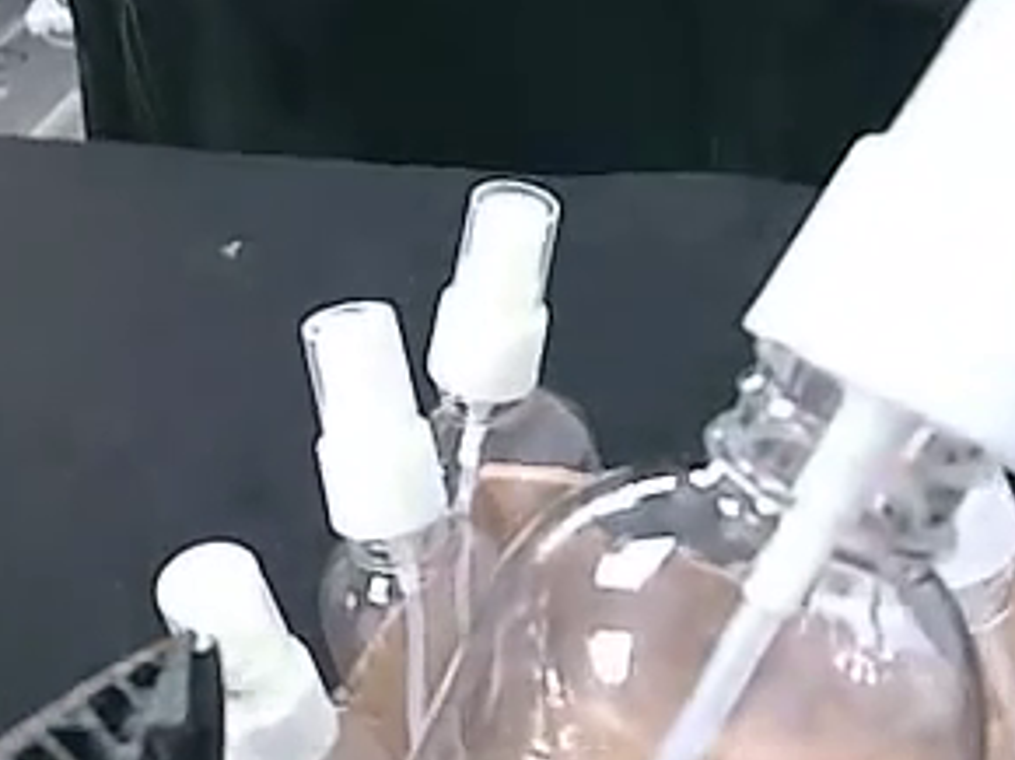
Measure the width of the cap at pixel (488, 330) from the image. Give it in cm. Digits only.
2
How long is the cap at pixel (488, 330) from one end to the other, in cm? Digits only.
4
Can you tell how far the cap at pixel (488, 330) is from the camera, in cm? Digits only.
32
